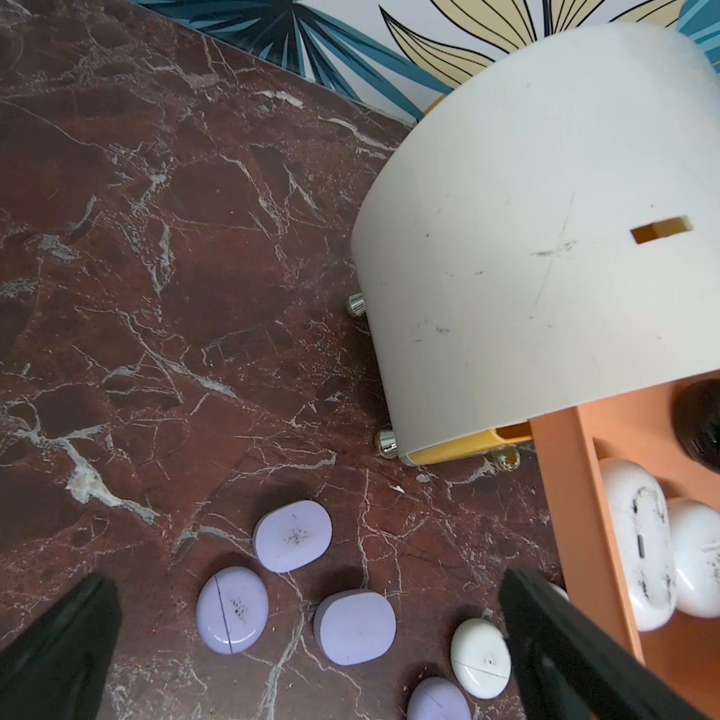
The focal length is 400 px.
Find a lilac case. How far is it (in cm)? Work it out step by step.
Location: (231, 601)
Edges: (196, 612), (268, 608)
Span in the image = √((268 − 196)² + (612 − 608)²) = 72 px
Actual span ≈ 4.9 cm
Distance = focal length × actual span / span in the image = 400 × 4.9 / 72 = 27.2 cm
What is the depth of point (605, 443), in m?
0.206
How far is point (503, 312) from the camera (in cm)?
18.9
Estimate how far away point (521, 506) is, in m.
0.387
